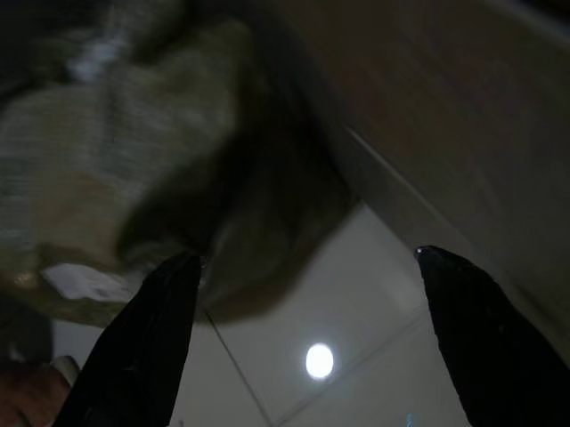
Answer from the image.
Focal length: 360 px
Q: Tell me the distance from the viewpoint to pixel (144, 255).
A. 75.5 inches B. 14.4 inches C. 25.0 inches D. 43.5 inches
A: B
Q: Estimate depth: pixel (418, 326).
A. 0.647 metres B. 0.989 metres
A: A
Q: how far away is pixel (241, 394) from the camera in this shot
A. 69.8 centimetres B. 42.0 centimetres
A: A
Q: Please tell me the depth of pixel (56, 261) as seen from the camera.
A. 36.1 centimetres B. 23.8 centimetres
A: A
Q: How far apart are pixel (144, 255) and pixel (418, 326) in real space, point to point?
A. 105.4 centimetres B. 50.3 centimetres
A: B
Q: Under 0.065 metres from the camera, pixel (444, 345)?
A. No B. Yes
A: A
